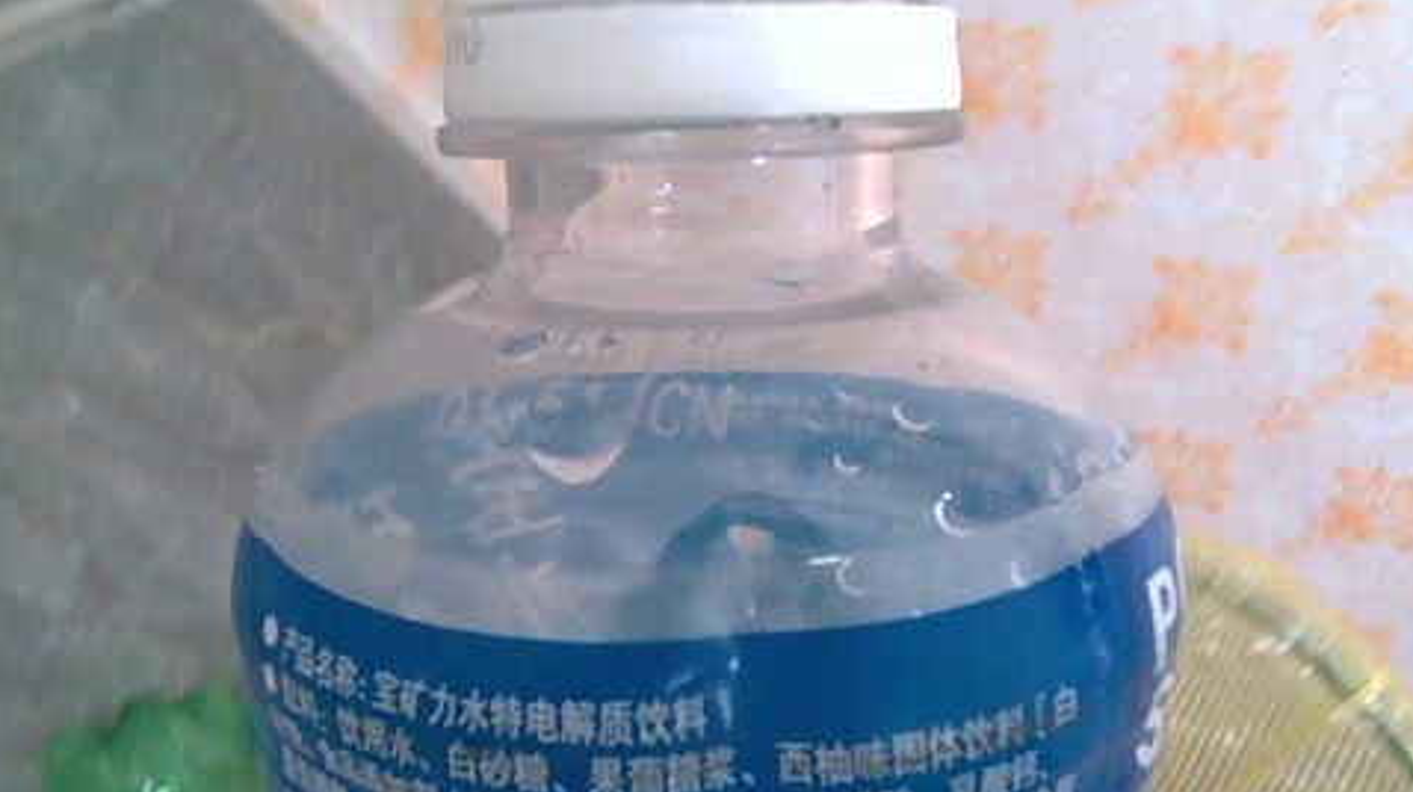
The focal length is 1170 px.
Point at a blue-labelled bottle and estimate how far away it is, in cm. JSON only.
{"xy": [710, 583], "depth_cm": 5.8}
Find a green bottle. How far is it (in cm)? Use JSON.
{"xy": [152, 790], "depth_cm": 33.9}
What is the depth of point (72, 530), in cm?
40.8
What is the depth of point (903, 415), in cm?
6.7
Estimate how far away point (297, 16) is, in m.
0.597
